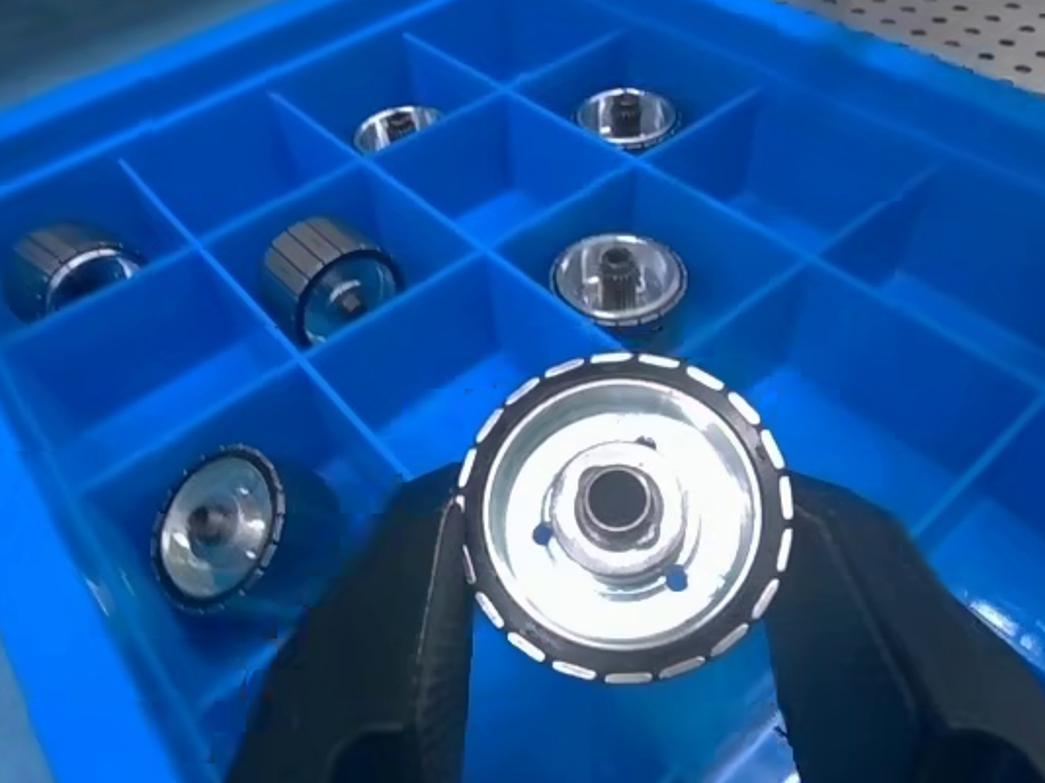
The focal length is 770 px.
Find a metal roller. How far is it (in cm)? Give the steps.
Location: (65, 262)
Edges: (7, 288), (115, 239)
Size in pixels = sqrt((115 - 7)^2 + (288 - 239)^2) = 119 px
Physical size ≈ 3.2 cm
Distance from the camera = focal length * physical size / size in pixels = 770 * 3.2 / 119 = 20.7 cm
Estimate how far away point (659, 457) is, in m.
0.09
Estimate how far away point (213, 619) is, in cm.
16.0
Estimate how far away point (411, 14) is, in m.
0.26
